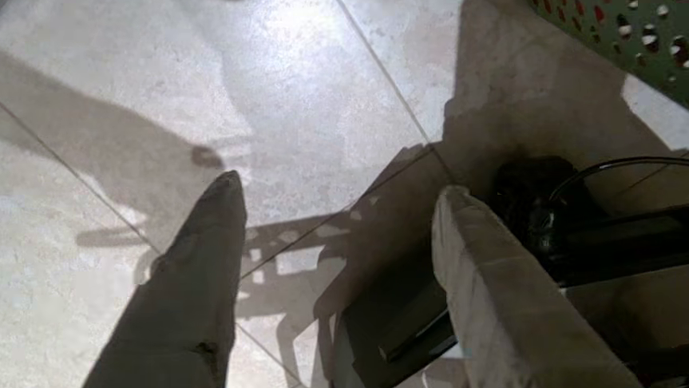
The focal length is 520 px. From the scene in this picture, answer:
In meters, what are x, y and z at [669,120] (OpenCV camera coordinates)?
(0.395, -0.089, 0.683)

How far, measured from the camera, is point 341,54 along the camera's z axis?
1.803 feet

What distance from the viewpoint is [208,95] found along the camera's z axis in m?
0.538

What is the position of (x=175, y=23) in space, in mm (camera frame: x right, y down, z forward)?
(-165, -166, 502)

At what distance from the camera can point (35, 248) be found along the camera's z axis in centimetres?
57.1

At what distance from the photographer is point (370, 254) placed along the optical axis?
66.6 centimetres

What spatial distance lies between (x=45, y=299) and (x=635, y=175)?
0.761 m

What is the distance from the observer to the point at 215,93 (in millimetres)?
539

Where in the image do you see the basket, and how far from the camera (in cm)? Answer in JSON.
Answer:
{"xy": [659, 19], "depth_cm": 33.2}

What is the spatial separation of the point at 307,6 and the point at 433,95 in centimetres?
16.7

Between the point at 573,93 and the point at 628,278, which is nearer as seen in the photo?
the point at 628,278

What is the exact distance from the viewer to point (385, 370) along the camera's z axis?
1.565 feet

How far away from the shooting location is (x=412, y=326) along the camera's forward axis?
477 mm

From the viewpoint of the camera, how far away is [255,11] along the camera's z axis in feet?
1.683

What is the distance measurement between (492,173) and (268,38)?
0.313 metres

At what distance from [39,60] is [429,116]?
408 mm
